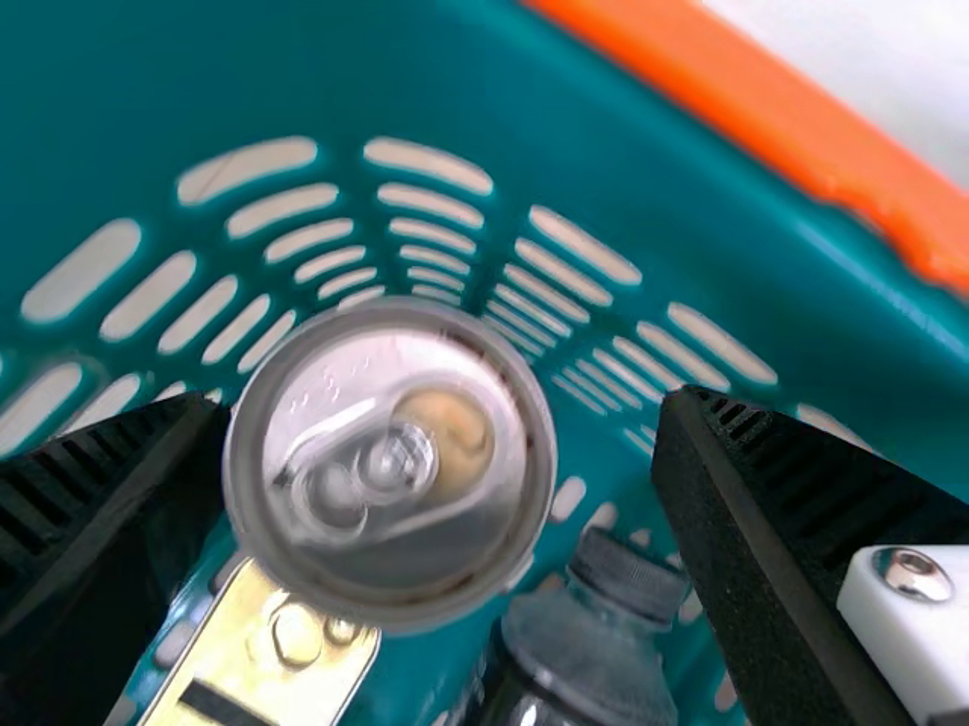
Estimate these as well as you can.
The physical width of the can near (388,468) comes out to 2.1 inches.
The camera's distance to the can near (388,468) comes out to 3.7 inches.
